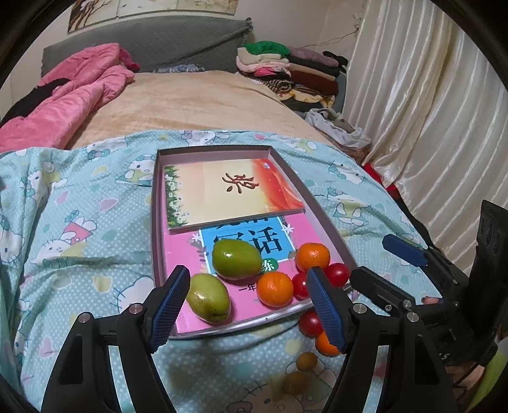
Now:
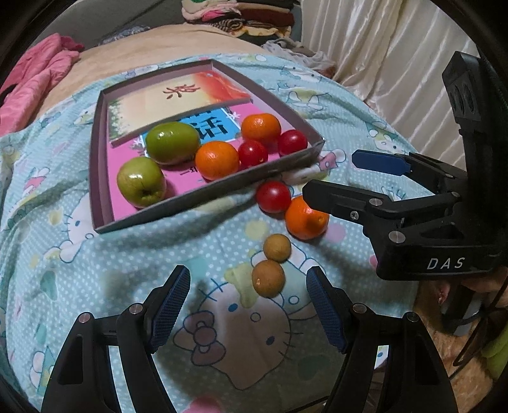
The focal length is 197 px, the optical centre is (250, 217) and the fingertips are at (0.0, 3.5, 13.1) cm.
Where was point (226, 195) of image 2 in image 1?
[278, 322]
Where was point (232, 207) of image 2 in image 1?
[281, 331]
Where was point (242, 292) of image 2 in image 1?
[275, 391]
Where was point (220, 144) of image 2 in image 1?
[282, 278]
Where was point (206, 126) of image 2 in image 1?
[263, 238]
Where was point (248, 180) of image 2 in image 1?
[297, 311]
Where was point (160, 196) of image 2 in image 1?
[226, 317]
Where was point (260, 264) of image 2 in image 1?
[292, 373]
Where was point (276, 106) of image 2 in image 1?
[327, 227]
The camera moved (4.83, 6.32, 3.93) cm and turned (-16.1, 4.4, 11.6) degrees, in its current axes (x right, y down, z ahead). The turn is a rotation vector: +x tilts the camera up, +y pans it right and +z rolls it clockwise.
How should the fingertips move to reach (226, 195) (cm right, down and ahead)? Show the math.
Match in image 1: (278, 322)
Lens distortion: too large to triangulate
Estimated depth ≈ 15.6 cm
Right of the camera = (x − centre x) × depth / focal length = (226 − 250) × 15.6 / 197 = -1.9 cm
Down from the camera = (y − centre y) × depth / focal length = (195 − 217) × 15.6 / 197 = -1.7 cm
From the fingertips = (right, down, depth) − fingertips = (-1.9, -1.7, 15.6) − (0.0, 3.5, 13.1) = (-1.9, -5.2, 2.5) cm
Between the fingers? no
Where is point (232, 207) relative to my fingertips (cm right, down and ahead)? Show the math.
Match in image 1: (281, 331)
Lens distortion: too large to triangulate
Estimated depth ≈ 15.8 cm
Right of the camera = (x − centre x) × depth / focal length = (232 − 250) × 15.8 / 197 = -1.4 cm
Down from the camera = (y − centre y) × depth / focal length = (207 − 217) × 15.8 / 197 = -0.8 cm
From the fingertips = (right, down, depth) − fingertips = (-1.4, -0.8, 15.8) − (0.0, 3.5, 13.1) = (-1.4, -4.3, 2.7) cm
Between the fingers? no
